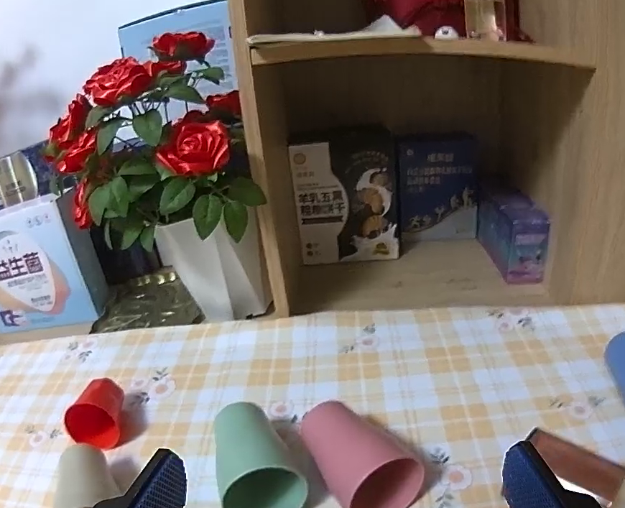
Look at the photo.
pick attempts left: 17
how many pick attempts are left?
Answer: 17 attempts
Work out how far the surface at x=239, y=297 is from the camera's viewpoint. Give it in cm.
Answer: Approx. 63.5 cm.
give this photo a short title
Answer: cups on a tabletop by a wooden shelf
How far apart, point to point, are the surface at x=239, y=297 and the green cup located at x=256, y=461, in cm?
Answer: Approx. 34.7 cm.
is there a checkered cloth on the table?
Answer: yes, the table is covered with a yellow and white checkered cloth.
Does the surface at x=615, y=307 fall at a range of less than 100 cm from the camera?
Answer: Yep.
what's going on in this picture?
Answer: a gripper is over a table with several colorful cups on it, with a pot of flowers and a wooden shelf of boxes behind.
